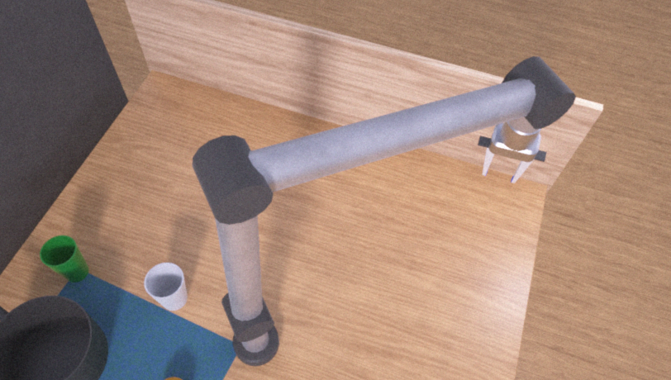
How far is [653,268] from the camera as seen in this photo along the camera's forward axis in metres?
2.030

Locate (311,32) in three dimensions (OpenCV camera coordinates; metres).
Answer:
(-0.056, -0.374, 1.307)

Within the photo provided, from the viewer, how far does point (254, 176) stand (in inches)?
25.46

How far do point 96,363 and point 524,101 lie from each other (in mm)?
962

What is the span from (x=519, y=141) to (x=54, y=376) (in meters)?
1.044

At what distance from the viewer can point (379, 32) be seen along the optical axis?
8.731ft

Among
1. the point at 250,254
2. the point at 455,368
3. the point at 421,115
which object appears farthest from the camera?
the point at 455,368

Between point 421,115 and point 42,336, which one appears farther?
point 42,336

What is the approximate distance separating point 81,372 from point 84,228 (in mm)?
397

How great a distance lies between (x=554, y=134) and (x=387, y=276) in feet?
1.719

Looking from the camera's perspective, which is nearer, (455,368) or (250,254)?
(250,254)

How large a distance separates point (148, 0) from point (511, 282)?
3.768ft

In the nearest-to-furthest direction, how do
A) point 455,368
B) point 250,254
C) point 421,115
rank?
point 421,115 < point 250,254 < point 455,368

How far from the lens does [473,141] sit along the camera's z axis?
1423 millimetres

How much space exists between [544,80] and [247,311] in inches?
24.19

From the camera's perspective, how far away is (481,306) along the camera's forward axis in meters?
1.276

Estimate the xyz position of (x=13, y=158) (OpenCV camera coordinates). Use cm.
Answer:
(-84.0, -8.3, 143.5)

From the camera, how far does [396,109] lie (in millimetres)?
1423

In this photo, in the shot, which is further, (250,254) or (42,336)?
(42,336)

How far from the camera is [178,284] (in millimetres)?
1258

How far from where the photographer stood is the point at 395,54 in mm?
1276

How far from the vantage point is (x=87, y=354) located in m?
1.076

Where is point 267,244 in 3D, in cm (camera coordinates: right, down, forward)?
(-16.7, 13.4, 134.3)
